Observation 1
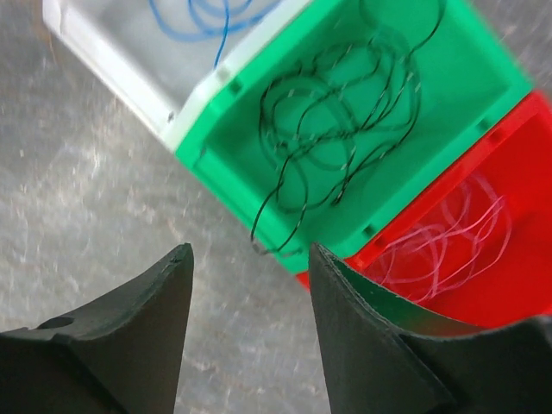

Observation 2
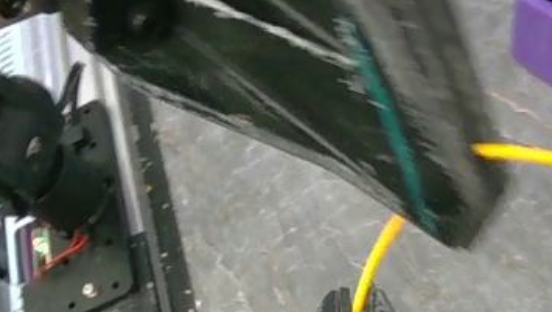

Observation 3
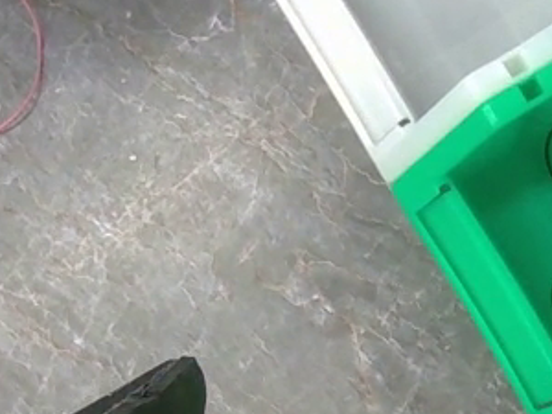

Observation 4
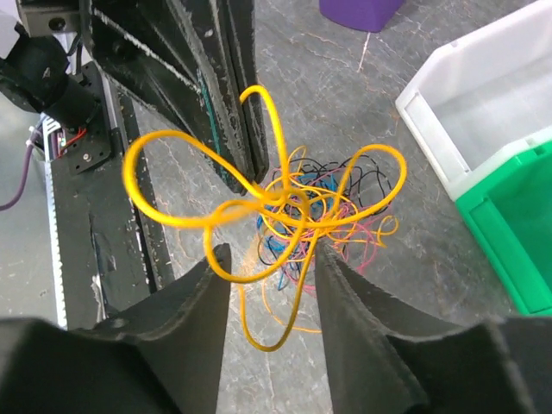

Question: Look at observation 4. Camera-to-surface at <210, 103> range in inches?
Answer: 4.9 inches

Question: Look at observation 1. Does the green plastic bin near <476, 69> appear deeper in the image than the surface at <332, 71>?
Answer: no

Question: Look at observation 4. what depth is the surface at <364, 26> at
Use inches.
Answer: 17.8 inches

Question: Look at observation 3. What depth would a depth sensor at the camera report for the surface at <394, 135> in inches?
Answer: 11.9 inches

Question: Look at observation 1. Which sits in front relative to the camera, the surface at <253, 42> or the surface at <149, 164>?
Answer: the surface at <253, 42>

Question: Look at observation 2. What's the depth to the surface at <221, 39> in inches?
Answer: 5.2 inches

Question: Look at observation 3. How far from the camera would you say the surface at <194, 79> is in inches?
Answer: 14.4 inches

